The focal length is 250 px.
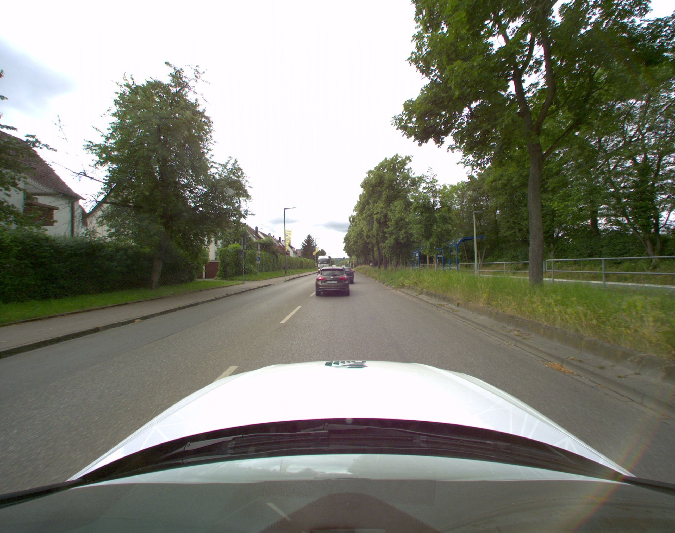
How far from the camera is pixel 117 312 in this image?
29.0 ft

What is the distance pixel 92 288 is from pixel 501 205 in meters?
33.8

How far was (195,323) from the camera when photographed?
7.24 meters

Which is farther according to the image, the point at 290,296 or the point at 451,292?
the point at 290,296

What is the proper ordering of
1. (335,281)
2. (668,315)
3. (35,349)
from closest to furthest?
1. (668,315)
2. (35,349)
3. (335,281)

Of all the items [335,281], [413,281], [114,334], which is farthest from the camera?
[413,281]

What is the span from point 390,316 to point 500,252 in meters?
33.8

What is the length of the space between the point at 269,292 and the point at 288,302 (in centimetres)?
578

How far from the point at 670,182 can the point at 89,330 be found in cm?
3055

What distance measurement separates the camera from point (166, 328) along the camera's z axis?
6914 mm

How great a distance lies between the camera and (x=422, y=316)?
299 inches

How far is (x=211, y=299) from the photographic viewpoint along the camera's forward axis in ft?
41.1

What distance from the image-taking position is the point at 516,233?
86.8ft

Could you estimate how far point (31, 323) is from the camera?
709 cm

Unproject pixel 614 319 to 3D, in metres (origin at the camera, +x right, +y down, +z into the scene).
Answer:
(4.14, 0.82, 3.85)

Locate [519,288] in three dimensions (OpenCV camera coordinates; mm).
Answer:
(4737, 620, 6733)

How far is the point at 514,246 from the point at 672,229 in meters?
15.3

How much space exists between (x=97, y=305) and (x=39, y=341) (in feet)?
15.4

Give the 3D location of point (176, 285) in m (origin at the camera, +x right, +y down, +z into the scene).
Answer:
(-11.41, 1.42, 17.42)

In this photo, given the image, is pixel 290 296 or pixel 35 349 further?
pixel 290 296

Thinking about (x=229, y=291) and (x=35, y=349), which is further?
(x=229, y=291)

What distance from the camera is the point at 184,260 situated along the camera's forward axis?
64.5ft

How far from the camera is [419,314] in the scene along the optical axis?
7826 mm
